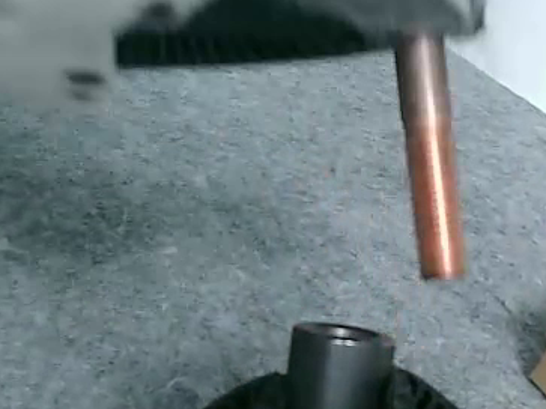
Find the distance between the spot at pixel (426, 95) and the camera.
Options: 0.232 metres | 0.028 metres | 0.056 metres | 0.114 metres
0.114 metres
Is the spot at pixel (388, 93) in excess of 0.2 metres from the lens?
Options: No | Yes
Yes
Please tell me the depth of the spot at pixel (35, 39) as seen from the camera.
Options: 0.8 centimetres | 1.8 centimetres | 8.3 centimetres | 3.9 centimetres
8.3 centimetres
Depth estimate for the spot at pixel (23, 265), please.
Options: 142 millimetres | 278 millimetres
278 millimetres
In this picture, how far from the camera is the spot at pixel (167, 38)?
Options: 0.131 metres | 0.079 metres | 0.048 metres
0.131 metres
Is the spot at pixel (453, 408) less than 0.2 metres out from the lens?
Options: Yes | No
Yes
